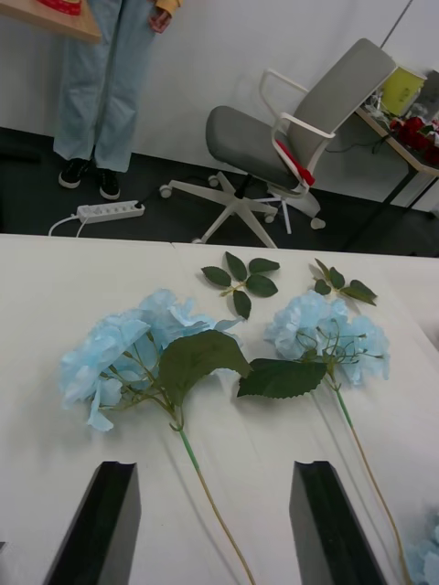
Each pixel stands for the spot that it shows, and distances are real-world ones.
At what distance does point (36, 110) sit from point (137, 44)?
2.001 ft

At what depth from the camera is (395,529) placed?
1.197ft

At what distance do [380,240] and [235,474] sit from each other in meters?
2.73

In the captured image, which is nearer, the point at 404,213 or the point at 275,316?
the point at 275,316

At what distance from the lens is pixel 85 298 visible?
0.39m

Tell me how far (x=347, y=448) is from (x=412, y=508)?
9.1 centimetres

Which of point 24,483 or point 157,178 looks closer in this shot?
point 24,483

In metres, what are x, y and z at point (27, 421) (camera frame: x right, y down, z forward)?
(-0.155, 0.106, 0.292)

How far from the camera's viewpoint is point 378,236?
9.008 ft

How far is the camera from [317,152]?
58.06 inches

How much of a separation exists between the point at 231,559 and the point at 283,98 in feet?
6.89

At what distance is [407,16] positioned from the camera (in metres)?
1.84

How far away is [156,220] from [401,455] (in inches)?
59.39

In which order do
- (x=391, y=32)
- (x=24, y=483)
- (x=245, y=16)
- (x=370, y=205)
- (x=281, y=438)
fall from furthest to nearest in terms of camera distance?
(x=370, y=205)
(x=391, y=32)
(x=245, y=16)
(x=281, y=438)
(x=24, y=483)

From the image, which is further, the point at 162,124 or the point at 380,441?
the point at 162,124

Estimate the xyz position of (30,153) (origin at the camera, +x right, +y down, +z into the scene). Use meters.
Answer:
(-0.868, -0.651, 1.652)

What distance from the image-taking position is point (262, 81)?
1753mm

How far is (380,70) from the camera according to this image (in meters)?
1.31

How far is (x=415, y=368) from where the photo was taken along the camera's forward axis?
0.56 metres

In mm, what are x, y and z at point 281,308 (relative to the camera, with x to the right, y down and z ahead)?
(92, 23, 520)

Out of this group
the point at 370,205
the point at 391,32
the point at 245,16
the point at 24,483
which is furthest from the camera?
the point at 370,205

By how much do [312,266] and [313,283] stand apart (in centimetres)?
4.6

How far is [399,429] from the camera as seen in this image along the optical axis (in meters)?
0.46
